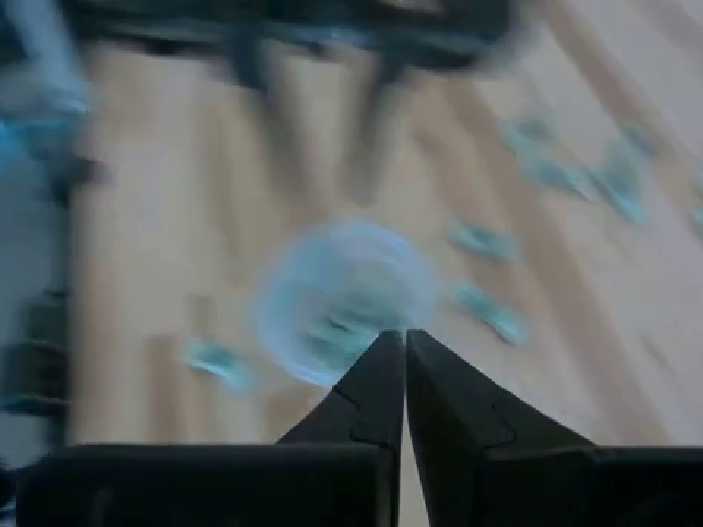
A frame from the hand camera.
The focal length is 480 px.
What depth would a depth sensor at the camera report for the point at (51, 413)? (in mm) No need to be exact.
353

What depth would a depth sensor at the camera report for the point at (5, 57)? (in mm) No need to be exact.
587

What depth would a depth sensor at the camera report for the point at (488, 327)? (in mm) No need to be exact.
351

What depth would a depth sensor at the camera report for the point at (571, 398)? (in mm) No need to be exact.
320

